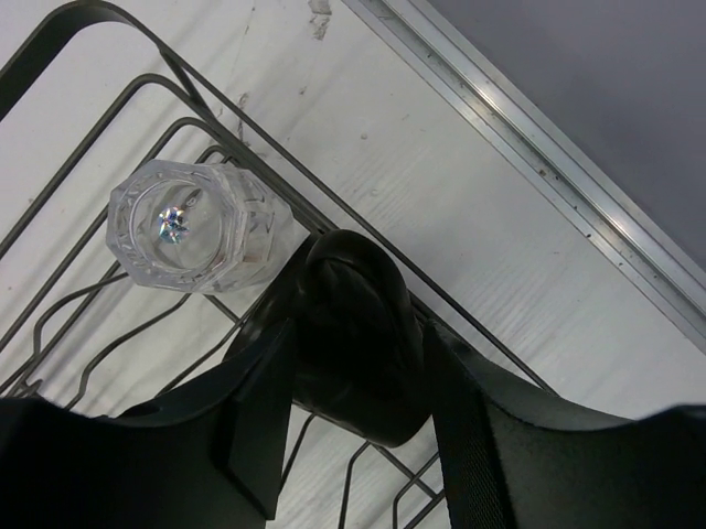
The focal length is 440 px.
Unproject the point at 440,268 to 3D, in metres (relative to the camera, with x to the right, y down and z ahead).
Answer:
(0.043, -0.002, 0.238)

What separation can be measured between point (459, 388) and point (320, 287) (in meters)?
0.076

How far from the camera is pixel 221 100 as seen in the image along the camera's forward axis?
24.2cm

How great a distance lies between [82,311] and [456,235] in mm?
220

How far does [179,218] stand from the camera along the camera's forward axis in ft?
0.501

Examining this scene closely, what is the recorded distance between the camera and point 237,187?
0.160 meters

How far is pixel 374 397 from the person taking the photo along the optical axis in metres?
0.167

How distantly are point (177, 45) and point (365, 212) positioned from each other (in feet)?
0.470

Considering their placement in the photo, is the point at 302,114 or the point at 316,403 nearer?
the point at 316,403

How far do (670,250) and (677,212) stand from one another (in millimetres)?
23

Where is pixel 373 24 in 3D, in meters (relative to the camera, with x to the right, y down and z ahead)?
(0.006, -0.137, 0.239)

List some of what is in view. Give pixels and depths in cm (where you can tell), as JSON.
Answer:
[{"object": "dark cup", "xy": [351, 320], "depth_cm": 16.0}, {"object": "clear glass", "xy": [188, 226]}]

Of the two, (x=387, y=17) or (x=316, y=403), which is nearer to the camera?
(x=316, y=403)

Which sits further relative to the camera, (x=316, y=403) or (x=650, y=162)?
(x=650, y=162)

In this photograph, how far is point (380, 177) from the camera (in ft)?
0.782

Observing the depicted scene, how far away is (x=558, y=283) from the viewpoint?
234 millimetres

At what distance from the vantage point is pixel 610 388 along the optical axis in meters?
0.235

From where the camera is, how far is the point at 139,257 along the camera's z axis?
15.2 centimetres
